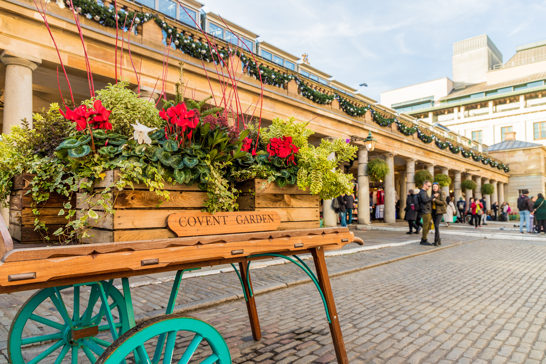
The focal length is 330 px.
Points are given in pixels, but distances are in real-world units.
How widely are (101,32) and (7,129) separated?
3.04m

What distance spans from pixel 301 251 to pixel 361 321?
2.07 meters

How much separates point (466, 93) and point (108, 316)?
6780 cm

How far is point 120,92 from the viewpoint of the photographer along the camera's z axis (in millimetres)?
1783

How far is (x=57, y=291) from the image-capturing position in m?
2.11

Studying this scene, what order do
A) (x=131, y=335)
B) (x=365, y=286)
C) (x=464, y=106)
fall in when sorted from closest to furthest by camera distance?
(x=131, y=335), (x=365, y=286), (x=464, y=106)

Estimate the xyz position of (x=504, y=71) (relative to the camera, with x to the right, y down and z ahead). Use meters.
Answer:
(41.70, -19.79, 59.84)

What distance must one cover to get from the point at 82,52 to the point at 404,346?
28.5 feet

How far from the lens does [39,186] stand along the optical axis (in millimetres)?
1766

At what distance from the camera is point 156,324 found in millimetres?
1474

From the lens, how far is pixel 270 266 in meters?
6.86

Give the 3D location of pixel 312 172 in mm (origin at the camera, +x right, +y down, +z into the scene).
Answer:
(272, -63, 2297)

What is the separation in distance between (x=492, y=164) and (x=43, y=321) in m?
41.7

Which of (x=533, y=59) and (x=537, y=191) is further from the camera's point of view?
(x=533, y=59)

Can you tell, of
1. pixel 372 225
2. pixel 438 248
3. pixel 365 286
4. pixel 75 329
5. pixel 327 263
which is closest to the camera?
pixel 75 329

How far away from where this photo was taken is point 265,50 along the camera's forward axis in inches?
584

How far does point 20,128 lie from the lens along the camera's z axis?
89.8 inches

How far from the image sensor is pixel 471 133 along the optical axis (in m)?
55.2

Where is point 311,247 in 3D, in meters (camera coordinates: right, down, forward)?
(0.26, 0.44, 2.26)

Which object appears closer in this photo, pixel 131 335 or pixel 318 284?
pixel 131 335

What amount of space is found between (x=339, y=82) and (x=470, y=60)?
69.0m

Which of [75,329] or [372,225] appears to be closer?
[75,329]

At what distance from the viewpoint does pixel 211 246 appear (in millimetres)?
1633
